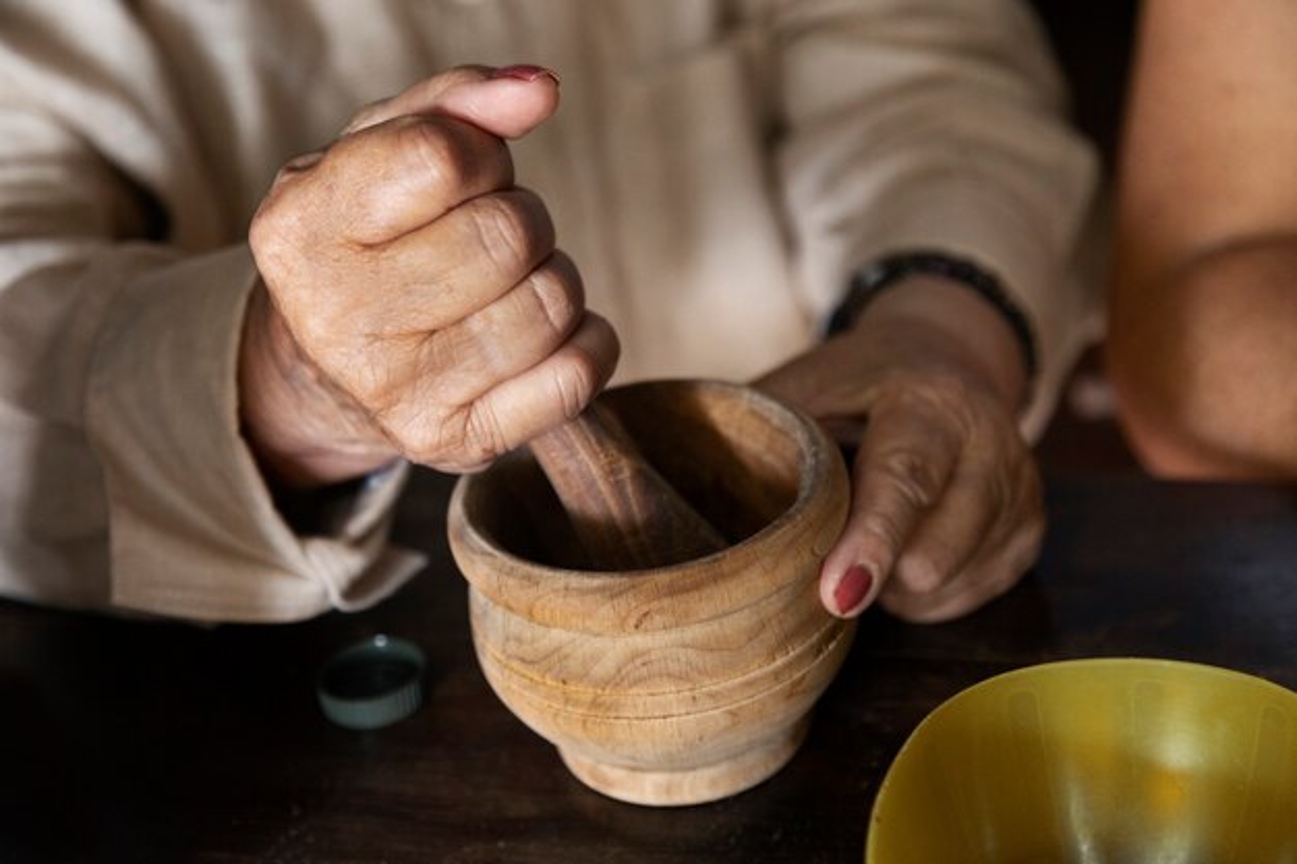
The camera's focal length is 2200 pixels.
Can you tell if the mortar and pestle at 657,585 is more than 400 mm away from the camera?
Yes.
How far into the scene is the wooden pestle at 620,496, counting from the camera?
The distance between the lens and the wooden pestle at 620,496 is 54.1 cm.
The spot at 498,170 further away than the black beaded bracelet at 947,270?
No.
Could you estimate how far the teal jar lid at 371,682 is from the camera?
The distance between the lens and the teal jar lid at 371,682 is 58.7 cm.
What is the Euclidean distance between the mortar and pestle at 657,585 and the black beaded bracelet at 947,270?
The estimated distance from the black beaded bracelet at 947,270 to the mortar and pestle at 657,585 is 28.7 cm.
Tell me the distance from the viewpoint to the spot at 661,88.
The depth of the spot at 661,88 is 83.6 cm.
